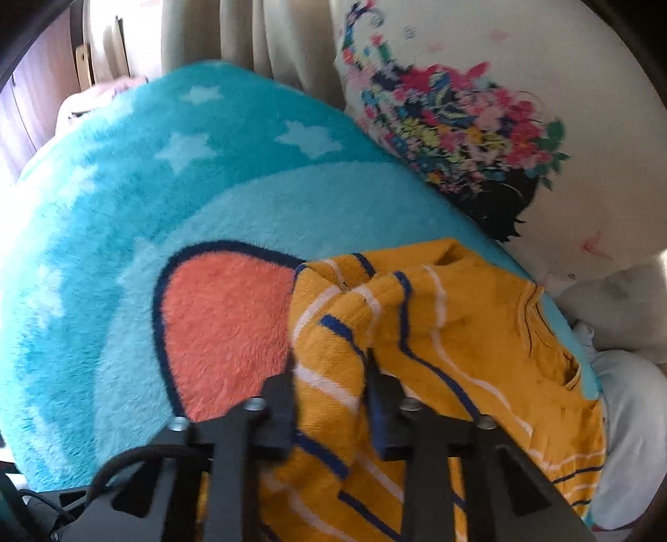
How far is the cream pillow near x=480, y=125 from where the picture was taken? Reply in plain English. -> The picture puts the cream pillow near x=480, y=125 at a depth of 4.6 in.
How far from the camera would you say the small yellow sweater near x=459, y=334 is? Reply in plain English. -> The small yellow sweater near x=459, y=334 has a depth from the camera of 5.5 in.
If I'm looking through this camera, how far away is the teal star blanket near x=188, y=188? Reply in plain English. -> The z-distance from the camera to the teal star blanket near x=188, y=188 is 6.3 in.
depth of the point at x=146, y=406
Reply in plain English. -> The point at x=146, y=406 sits 4.1 in from the camera.
